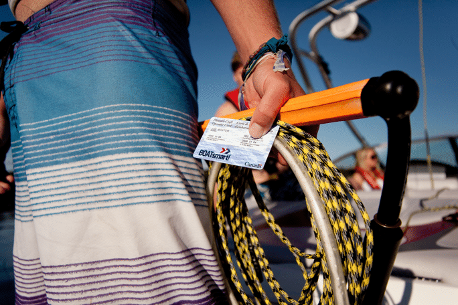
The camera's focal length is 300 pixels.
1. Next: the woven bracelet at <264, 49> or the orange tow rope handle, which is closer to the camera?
the orange tow rope handle
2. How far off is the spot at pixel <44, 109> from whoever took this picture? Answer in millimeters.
358 millimeters
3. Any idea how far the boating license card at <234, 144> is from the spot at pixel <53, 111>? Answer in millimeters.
222 millimeters
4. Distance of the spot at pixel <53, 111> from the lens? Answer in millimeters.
354 millimeters
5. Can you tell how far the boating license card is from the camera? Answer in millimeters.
375 millimeters
